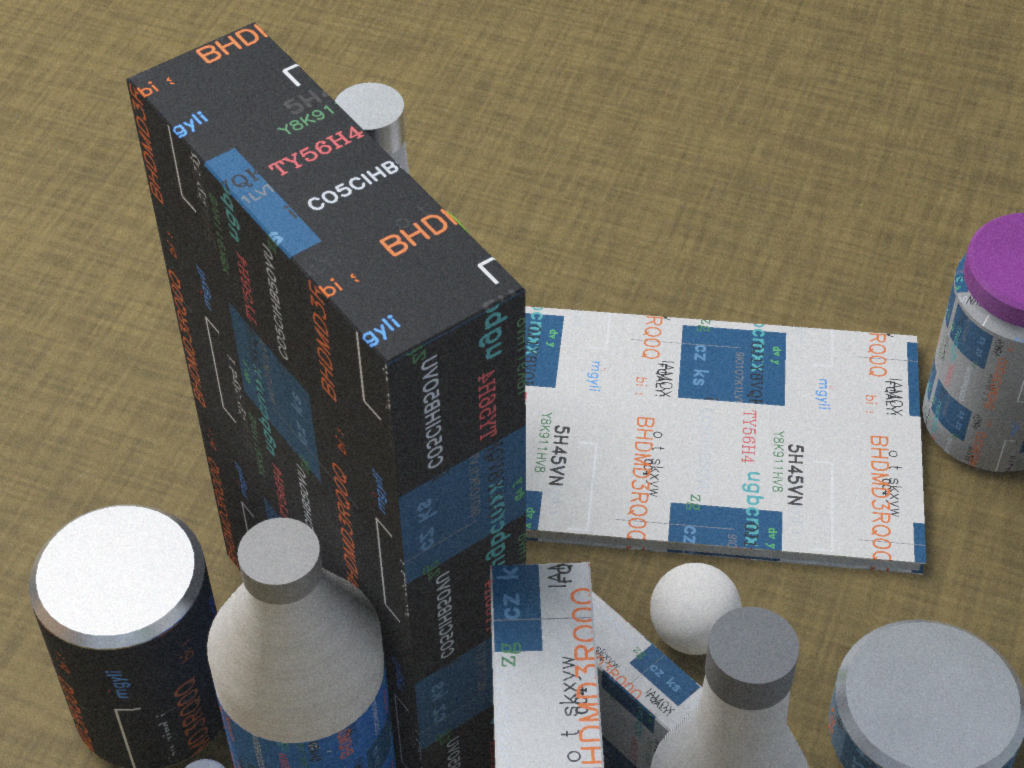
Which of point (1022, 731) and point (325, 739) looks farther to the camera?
point (1022, 731)

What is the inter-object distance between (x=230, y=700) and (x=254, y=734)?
0.062ft

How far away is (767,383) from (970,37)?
1.089ft

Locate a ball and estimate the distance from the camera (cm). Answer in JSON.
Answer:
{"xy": [691, 605], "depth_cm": 86.0}

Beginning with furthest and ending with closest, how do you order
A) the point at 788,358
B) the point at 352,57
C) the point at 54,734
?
1. the point at 352,57
2. the point at 788,358
3. the point at 54,734

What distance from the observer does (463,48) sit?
1.179 m

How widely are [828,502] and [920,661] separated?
0.114 meters

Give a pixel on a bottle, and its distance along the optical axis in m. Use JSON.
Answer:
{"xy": [299, 660], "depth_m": 0.702}

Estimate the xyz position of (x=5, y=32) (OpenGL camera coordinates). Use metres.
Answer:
(-0.322, 0.223, -1.192)

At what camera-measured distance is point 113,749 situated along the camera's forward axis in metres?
0.837

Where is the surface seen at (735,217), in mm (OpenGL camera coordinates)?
(129, 96, -1080)

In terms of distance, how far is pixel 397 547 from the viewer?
687 millimetres

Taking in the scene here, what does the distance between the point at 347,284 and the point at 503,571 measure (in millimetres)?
136

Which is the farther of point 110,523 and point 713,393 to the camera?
point 713,393

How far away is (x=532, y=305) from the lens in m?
1.036

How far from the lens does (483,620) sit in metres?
0.755

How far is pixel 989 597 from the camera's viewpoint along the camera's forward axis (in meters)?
0.910

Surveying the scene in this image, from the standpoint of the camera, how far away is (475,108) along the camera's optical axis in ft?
3.747

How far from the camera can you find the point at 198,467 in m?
0.965
